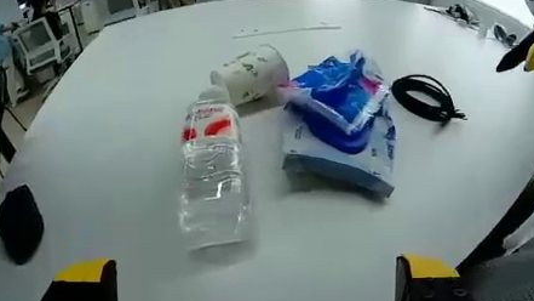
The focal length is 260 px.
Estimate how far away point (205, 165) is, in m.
0.191
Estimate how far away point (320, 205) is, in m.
0.212
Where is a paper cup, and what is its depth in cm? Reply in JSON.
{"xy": [257, 72], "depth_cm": 29.6}
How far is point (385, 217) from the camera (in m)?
0.196
